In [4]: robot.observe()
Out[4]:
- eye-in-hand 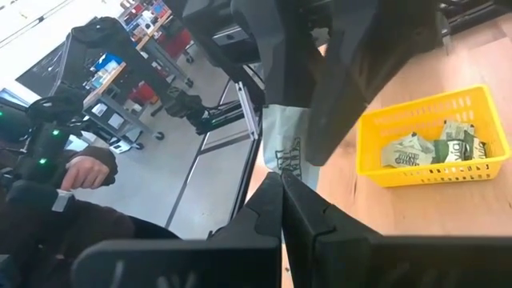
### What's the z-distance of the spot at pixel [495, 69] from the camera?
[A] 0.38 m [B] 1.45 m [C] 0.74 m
[A] 0.38 m

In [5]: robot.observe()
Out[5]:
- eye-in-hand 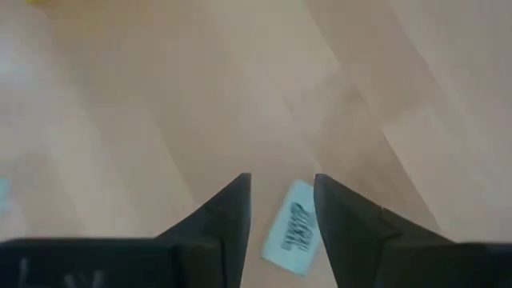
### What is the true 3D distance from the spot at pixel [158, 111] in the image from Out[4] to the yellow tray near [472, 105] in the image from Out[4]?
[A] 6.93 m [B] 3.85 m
[B] 3.85 m

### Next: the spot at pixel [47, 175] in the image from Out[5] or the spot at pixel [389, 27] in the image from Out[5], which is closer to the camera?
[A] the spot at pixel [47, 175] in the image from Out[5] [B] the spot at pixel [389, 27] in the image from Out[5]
[B] the spot at pixel [389, 27] in the image from Out[5]

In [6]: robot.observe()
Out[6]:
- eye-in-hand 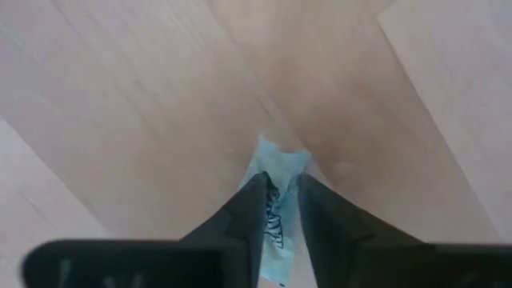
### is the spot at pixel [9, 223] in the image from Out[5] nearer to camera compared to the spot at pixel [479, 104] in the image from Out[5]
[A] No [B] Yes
[A] No

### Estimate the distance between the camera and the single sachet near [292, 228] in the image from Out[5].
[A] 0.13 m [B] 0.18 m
[B] 0.18 m

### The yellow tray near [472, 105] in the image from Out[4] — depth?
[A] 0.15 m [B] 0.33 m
[B] 0.33 m

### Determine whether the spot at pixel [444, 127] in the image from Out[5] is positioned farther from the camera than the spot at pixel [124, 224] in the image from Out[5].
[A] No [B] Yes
[A] No

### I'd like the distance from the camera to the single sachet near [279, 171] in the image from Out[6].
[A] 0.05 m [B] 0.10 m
[B] 0.10 m

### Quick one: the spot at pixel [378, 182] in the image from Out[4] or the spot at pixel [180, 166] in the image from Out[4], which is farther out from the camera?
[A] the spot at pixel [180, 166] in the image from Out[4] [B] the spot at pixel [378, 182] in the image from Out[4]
[A] the spot at pixel [180, 166] in the image from Out[4]

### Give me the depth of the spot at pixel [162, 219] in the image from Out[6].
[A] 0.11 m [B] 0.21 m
[A] 0.11 m

